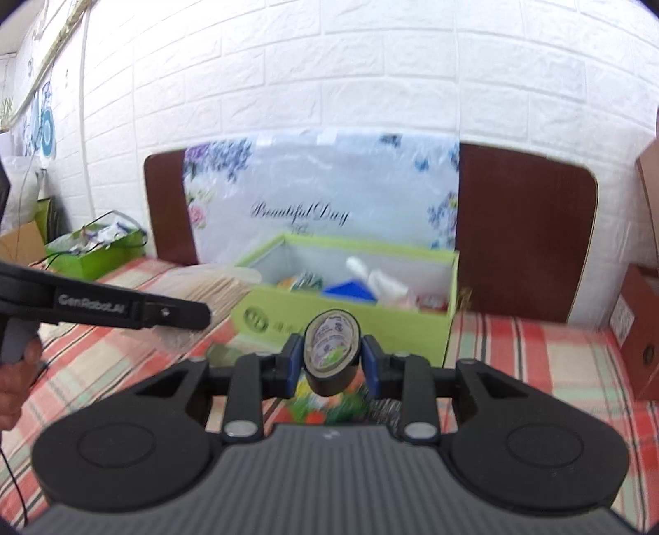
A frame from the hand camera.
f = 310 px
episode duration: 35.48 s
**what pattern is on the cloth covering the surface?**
Plaid, mostly red and white

**Distance of the spot at pixel (134,148) from camera < 100 centimetres? (yes/no)**
Yes.

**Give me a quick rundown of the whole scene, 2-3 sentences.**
A black gripper holds a roll-shaped item in front of an open box with various small items inside. Behind it is a brown board partly covered by a floral sheet, against a white brick-patterned wall. Another black device reaches in from the left with a hand next to it, and there are more boxes on both sides.

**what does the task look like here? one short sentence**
The gripper is holding a dark roll near an open green box, so it seems to be picking it up or putting it away.

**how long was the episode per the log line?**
The episode lasted 35.48 s.

